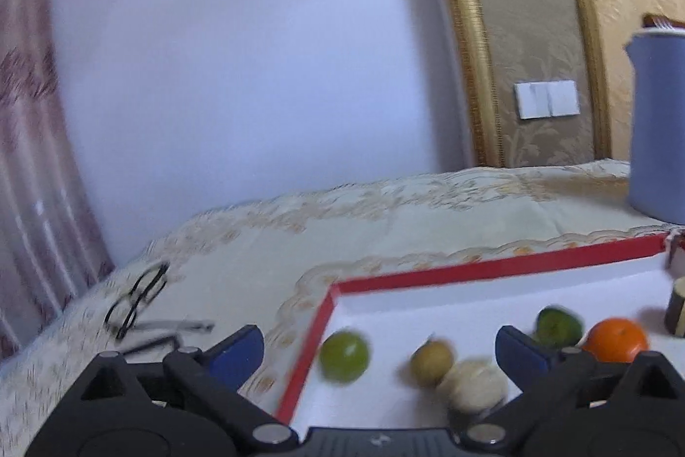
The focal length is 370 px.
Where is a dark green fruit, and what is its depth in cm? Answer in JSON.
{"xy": [345, 358], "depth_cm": 23.0}
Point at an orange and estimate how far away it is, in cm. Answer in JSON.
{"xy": [617, 337], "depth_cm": 17.6}
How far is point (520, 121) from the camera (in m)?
0.828
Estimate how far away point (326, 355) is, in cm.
23.3
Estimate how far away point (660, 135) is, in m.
0.320
